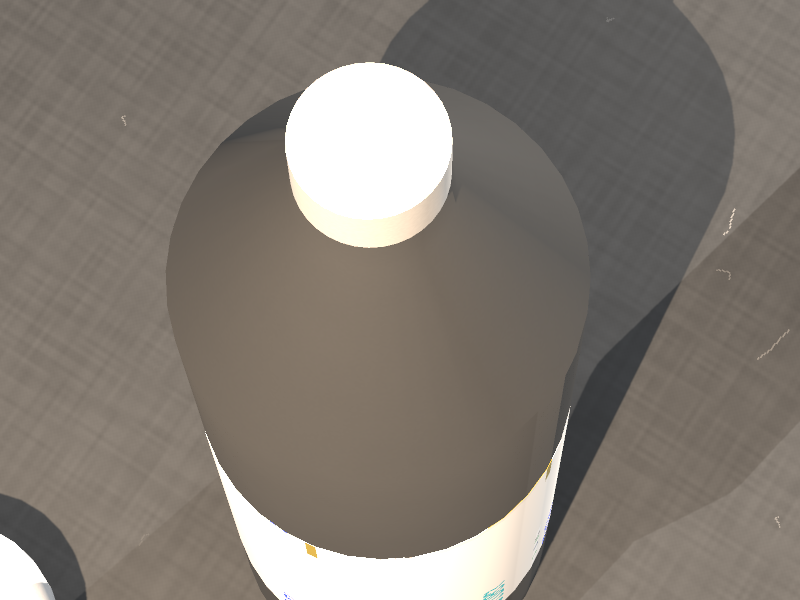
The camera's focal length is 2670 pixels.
Pixel <367, 569> or the bottle at <382, 338>, farther from camera?

pixel <367, 569>

depth from camera for pixel <31, 233>
Give it in mm. No need to be exact.

802 millimetres

Which one is more in the foreground, pixel <239, 225> or pixel <471, 553>?

pixel <239, 225>

